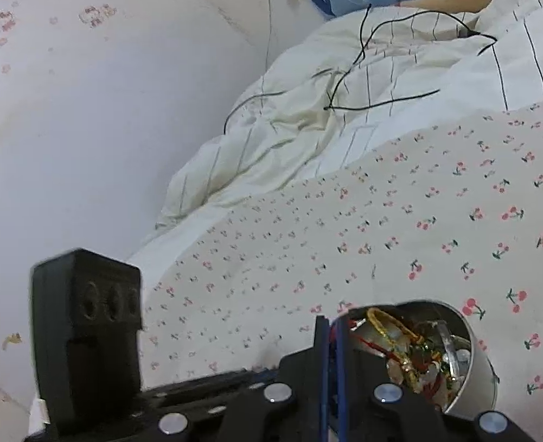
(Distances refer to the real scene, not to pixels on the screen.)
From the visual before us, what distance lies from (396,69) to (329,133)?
0.629 feet

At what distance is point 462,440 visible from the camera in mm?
56

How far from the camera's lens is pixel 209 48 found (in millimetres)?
986

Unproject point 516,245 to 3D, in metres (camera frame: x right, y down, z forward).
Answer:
(0.159, 0.014, 0.176)

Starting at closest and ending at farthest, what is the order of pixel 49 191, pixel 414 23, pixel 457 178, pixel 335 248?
pixel 457 178 → pixel 335 248 → pixel 414 23 → pixel 49 191

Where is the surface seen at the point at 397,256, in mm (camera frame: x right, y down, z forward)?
(106, 29, 267)

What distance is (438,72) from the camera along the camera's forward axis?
473 millimetres

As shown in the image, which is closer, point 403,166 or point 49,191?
point 403,166

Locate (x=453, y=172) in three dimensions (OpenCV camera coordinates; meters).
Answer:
(0.168, -0.049, 0.278)

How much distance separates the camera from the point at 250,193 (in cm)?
68.5

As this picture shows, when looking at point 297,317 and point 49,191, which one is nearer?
point 297,317

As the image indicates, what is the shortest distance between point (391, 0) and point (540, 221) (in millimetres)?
793

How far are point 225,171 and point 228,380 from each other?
1.914 feet

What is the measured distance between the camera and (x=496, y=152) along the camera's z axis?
0.253m

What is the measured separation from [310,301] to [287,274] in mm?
84

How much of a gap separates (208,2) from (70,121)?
64.3cm

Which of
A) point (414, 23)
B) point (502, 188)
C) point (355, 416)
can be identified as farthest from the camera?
point (414, 23)

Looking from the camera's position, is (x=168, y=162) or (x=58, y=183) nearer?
(x=58, y=183)

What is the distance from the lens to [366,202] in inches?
15.25

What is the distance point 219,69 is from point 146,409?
1041 mm

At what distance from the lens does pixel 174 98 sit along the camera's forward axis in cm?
90.5

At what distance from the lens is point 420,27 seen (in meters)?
0.594

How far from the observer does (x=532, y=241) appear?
0.165m
